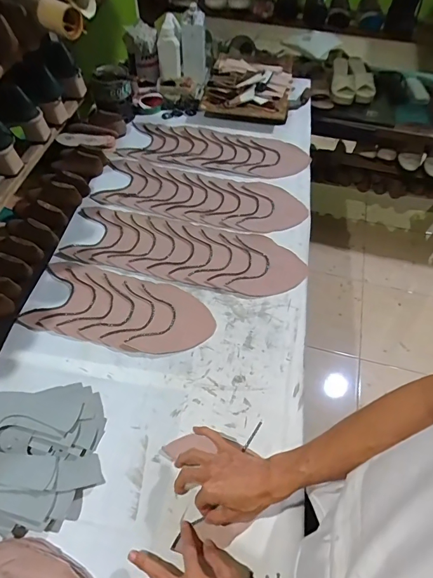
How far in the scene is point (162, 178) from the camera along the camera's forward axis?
99.0 cm

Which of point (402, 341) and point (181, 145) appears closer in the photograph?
point (181, 145)

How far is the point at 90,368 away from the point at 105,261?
0.814ft

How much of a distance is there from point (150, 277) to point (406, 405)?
0.565 m

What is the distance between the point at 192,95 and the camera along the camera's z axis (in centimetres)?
118.1

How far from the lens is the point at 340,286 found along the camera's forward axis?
174.7 cm

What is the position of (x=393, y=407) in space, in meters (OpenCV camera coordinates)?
(0.193, 0.129, 0.408)

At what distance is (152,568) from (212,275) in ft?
1.711

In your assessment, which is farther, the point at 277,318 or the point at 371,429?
the point at 277,318

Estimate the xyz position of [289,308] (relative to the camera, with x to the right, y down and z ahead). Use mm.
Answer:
(152, 40, 777)

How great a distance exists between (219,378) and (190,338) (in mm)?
99

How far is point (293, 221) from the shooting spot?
917mm

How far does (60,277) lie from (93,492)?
1.442 feet

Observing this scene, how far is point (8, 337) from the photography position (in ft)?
2.396

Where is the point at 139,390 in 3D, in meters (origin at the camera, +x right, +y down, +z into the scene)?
(-0.139, 0.185, 0.680)

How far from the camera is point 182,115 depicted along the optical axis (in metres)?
1.161

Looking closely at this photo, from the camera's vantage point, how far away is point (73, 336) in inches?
28.86

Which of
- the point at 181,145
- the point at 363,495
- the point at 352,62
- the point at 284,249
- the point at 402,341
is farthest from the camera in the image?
the point at 402,341

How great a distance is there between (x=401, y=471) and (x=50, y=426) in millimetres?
507

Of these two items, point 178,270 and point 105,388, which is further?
point 178,270

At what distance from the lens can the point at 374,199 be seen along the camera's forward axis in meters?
2.040

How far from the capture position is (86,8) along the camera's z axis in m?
0.782

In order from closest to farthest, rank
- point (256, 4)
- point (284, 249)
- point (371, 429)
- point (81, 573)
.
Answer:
1. point (371, 429)
2. point (81, 573)
3. point (284, 249)
4. point (256, 4)
